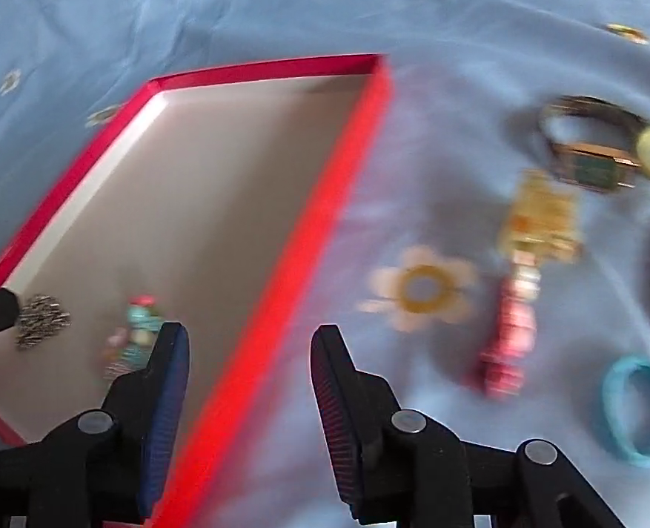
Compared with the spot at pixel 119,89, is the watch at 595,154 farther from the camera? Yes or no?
no

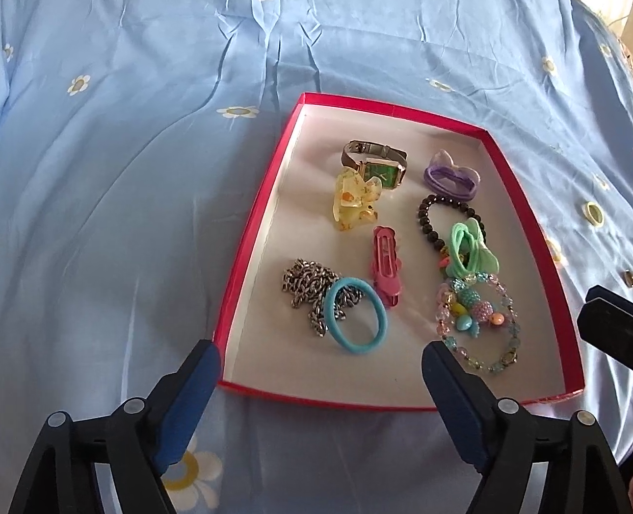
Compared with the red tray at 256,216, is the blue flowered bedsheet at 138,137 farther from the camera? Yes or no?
yes

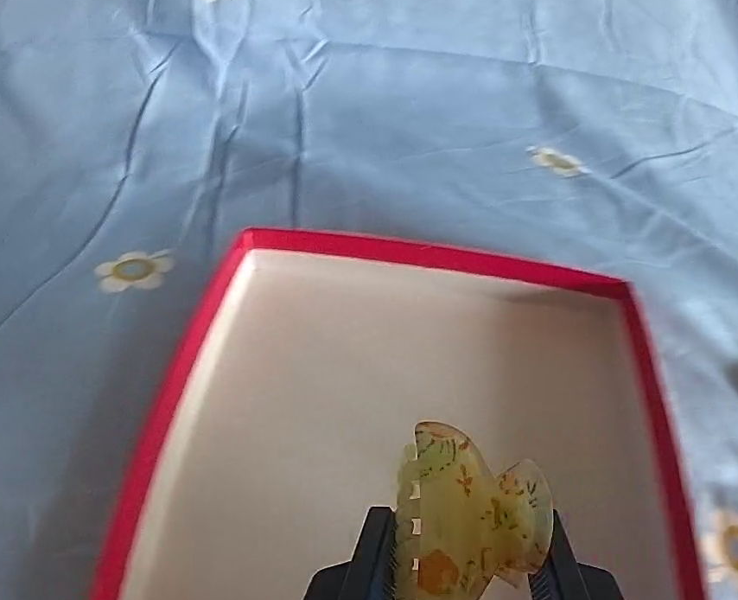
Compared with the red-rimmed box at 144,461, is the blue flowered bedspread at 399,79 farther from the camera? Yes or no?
yes

